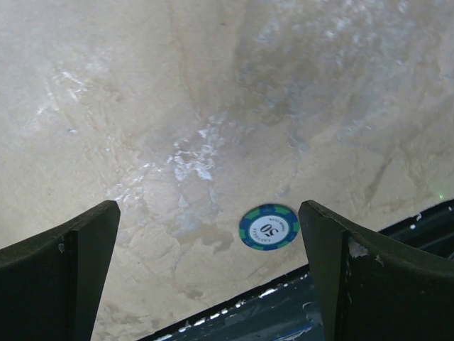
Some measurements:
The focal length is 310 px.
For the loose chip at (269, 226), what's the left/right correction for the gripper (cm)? 4 centimeters to the right
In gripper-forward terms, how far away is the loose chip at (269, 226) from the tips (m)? 0.02 meters
